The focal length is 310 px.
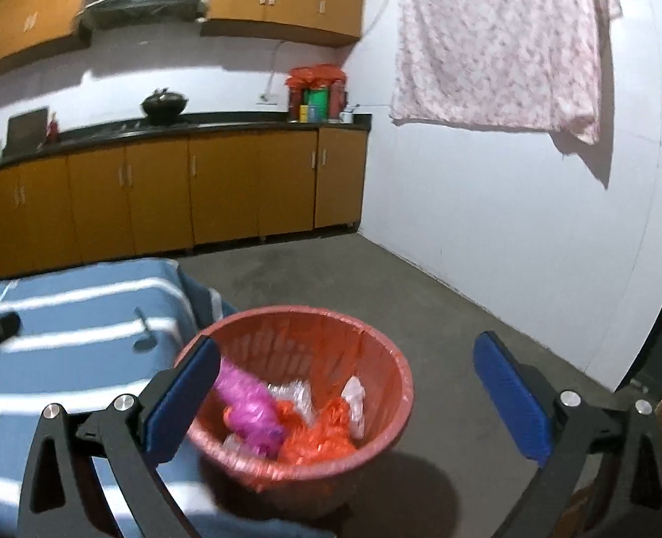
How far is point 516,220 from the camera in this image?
3.606 ft

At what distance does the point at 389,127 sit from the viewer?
5.562 feet

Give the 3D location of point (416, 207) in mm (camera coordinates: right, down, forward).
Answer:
(479, -344, 1636)

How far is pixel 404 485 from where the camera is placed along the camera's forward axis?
59.4 centimetres

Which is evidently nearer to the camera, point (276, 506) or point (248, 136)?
point (276, 506)

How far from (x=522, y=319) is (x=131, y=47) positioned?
284.0 centimetres

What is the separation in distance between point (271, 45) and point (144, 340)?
2.29 m

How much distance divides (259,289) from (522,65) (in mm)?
1563

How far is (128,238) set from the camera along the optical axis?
4.822ft

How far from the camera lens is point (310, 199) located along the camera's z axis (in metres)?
1.92

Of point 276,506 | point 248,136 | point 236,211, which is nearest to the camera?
point 276,506

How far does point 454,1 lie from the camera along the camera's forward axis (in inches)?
38.69

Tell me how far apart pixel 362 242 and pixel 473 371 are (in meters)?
1.26

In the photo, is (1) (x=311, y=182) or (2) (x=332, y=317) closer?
(2) (x=332, y=317)

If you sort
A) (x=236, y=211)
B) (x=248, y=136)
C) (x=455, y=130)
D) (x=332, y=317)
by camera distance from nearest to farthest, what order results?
(x=332, y=317) → (x=455, y=130) → (x=248, y=136) → (x=236, y=211)

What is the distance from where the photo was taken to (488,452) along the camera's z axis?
65.4 cm

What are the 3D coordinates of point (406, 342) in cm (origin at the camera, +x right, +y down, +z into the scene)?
(29.1, 28.7, 113.7)

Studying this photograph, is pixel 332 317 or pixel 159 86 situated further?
pixel 159 86

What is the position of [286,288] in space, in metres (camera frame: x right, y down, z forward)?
(-0.218, 0.097, 1.475)

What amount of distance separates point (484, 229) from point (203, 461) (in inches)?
53.90

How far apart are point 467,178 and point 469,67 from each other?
1.813ft

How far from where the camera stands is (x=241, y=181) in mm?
1664

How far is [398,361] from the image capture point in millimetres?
356
